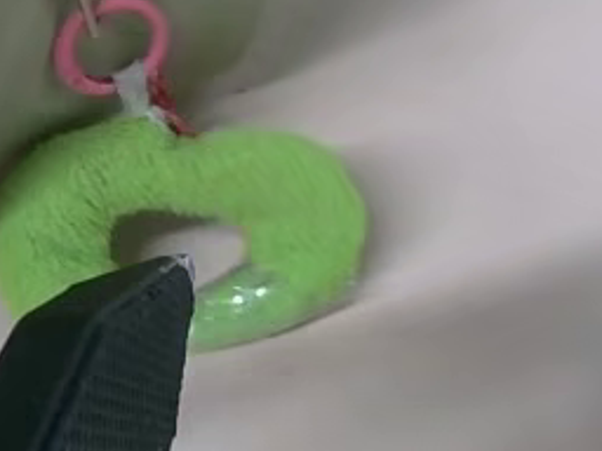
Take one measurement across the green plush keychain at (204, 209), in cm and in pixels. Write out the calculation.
Real span ≈ 7.1 cm
Edges: (44, 143), (355, 272)
Span in the image = √((355 − 44)² + (272 − 143)²) = 337 px
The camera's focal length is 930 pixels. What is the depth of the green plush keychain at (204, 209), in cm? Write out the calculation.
Depth = focal length × real span ÷ span in the image = 930 × 7.1 ÷ 337 = 19.6 cm
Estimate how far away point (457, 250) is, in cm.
20.8
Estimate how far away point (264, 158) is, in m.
0.20
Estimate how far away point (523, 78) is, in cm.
23.4
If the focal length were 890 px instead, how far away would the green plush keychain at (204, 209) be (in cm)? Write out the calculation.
Depth = focal length × real span ÷ span in the image = 890 × 7.1 ÷ 337 = 18.8 cm
